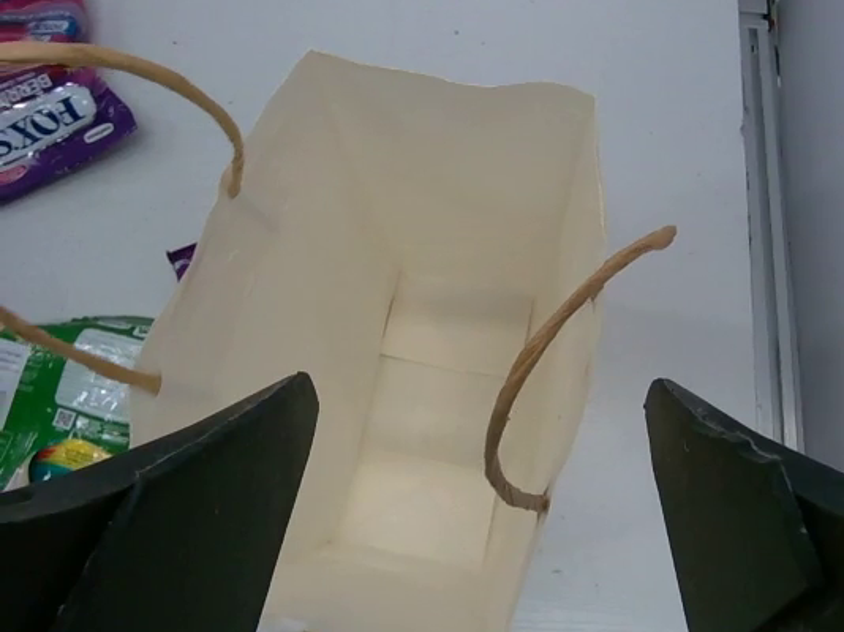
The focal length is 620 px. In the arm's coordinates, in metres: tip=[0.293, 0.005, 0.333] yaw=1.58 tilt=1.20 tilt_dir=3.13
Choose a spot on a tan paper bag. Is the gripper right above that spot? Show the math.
Tan paper bag: pixel (402, 237)
Where the gripper would land: (481, 477)
Error right in the picture ≈ -0.055 m
Error up in the picture ≈ 0.147 m
Picture right, in the arm's axes = (cos(yaw), sin(yaw)) = (cos(1.58), sin(1.58)) = (-0.009, 1.000)
Picture up, in the arm's axes = (-sin(yaw), cos(yaw)) = (-1.000, -0.009)
Move = error right × picture right + error up × picture up = -0.055 × (-0.009, 1.000) + 0.147 × (-1.000, -0.009) = (-0.147, -0.056) m
New position = tip + move = (0.293, 0.005) + (-0.147, -0.056) = (0.146, -0.051) m
Length of the move = √((-0.147)² + (-0.056)²) = 0.157 m
Lined up (within 0.02 m)? 0.157 ≥ 0.02, so no
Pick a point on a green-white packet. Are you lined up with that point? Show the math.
Green-white packet: pixel (54, 400)
Where the gripper would land: (481, 477)
Error right in the picture ≈ -0.293 m
Error up in the picture ≈ 0.046 m
Picture right, in the arm's axes = (cos(yaw), sin(yaw)) = (cos(1.58), sin(1.58)) = (-0.009, 1.000)
Picture up, in the arm's axes = (-sin(yaw), cos(yaw)) = (-1.000, -0.009)
Move = error right × picture right + error up × picture up = -0.293 × (-0.009, 1.000) + 0.046 × (-1.000, -0.009) = (-0.043, -0.293) m
New position = tip + move = (0.293, 0.005) + (-0.043, -0.293) = (0.250, -0.288) m
Length of the move = √((-0.043)² + (-0.293)²) = 0.296 m
Lined up (within 0.02 m)? 0.296 ≥ 0.02, so no
